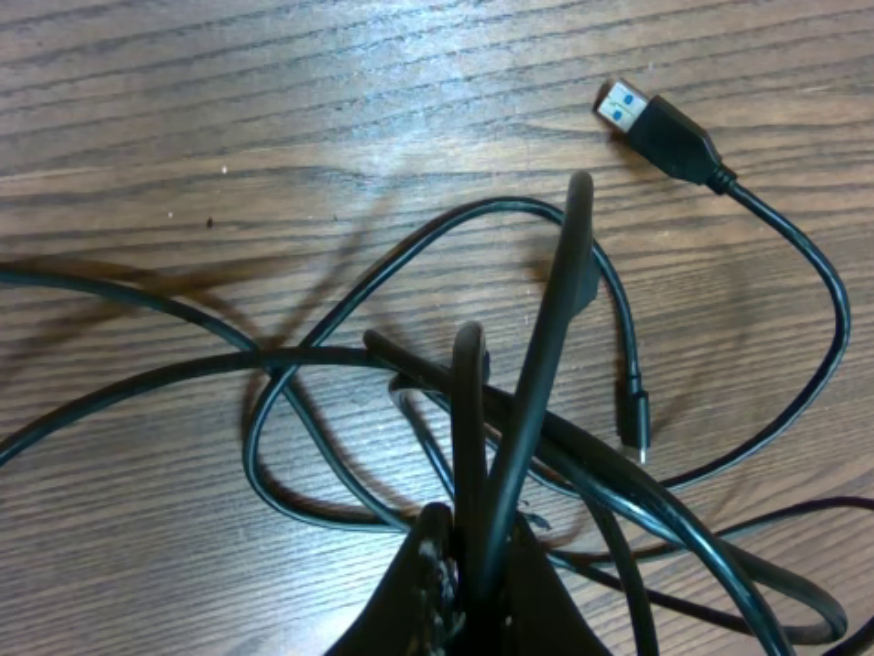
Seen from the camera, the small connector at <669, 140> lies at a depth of 18.7 centimetres.
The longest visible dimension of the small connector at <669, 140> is 5.2 centimetres.
